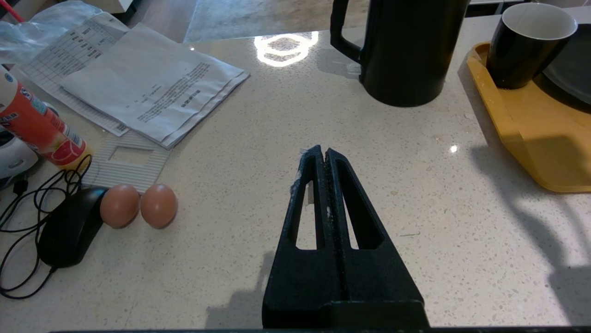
Input: Compute the depth of the surface at (463, 271) in camera coordinates. In centimetres, please. Just the number.
Output: 34
Input: what depth is the surface at (505, 227) at
In centimetres, please. Just the number.
Output: 36
Input: please estimate depth for the surface at (540, 58)
In centimetres, please. Just the number.
Output: 42
Input: how far is it the surface at (540, 58) to the surface at (155, 274)
In centimetres, please. Just the number.
Output: 60
Input: Checking: how far is the surface at (229, 188) from the surface at (219, 266)? In centimetres, please. Just the number.
Output: 11
Input: what depth is the surface at (229, 188) at
In centimetres, please. Just the number.
Output: 44
Input: Please tell me whether the surface at (219, 266) or the surface at (132, 118) is farther from the camera.
Output: surface at (132, 118)
